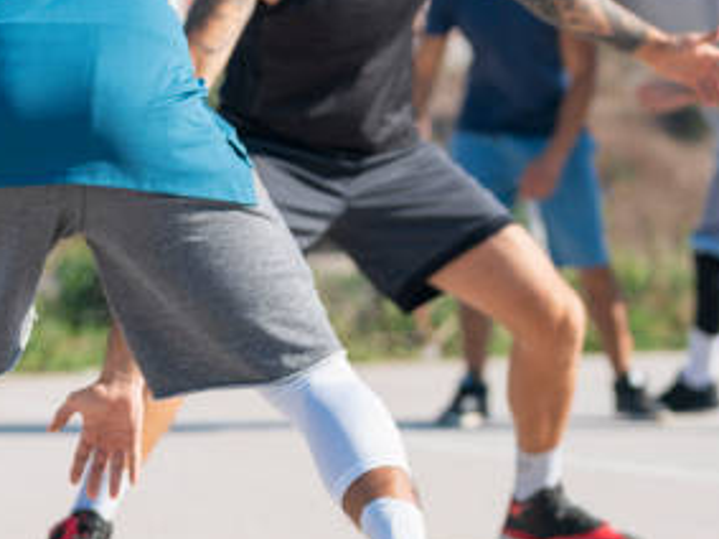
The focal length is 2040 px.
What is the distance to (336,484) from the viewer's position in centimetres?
379

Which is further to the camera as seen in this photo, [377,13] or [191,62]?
[377,13]

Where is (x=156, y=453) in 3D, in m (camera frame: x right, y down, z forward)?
(-0.79, 0.71, 7.84)

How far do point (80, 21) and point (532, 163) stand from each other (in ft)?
15.2

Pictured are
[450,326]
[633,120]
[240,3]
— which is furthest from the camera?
[633,120]

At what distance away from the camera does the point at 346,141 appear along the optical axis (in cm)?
501

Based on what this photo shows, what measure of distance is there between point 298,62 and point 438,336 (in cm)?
749

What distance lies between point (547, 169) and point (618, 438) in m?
1.14

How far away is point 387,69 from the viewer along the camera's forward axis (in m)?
5.00

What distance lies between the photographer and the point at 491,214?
5094 millimetres

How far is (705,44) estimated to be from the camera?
4923mm

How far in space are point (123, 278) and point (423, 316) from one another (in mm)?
8407

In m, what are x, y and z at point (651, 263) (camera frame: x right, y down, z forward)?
(1.99, -0.04, 13.95)

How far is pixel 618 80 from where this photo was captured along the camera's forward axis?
37.6 metres

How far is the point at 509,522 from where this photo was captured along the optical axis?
5.58 metres

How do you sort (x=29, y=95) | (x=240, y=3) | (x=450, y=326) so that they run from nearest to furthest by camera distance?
(x=29, y=95)
(x=240, y=3)
(x=450, y=326)

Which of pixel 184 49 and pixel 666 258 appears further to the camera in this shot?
pixel 666 258

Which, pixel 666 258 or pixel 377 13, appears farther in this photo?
pixel 666 258

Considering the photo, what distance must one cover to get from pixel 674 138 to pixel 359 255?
3627 centimetres

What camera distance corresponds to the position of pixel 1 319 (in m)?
3.88

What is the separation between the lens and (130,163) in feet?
12.2

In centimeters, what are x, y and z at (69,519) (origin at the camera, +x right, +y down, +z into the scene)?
(-71, 61, 494)

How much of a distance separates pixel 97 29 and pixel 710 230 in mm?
5485
